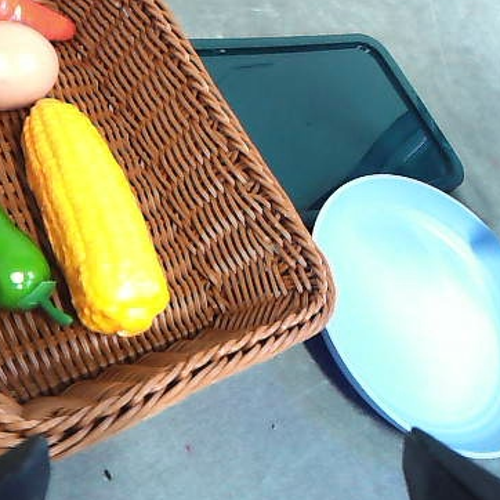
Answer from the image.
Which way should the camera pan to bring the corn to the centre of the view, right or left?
left
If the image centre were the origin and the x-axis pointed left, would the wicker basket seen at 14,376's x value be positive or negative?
positive
